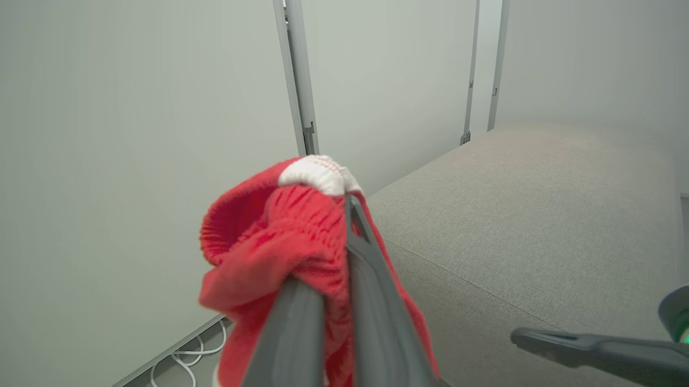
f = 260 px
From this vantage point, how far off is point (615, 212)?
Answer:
Depth: 0.448 m.
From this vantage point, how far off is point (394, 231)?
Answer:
Depth: 0.506 m.
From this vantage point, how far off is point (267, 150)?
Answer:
Depth: 0.674 m.
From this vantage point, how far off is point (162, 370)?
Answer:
Depth: 0.633 m.
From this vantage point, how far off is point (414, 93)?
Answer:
Depth: 1.062 m.
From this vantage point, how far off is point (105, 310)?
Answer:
Depth: 0.501 m.
